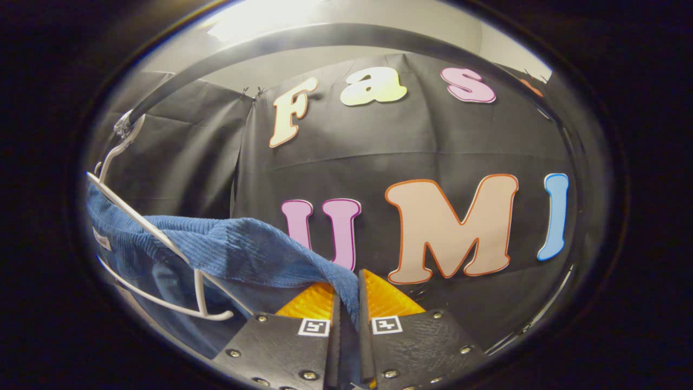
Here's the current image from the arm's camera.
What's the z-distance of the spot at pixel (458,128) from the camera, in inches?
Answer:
14.9
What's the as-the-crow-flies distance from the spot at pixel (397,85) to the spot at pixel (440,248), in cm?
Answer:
60.8
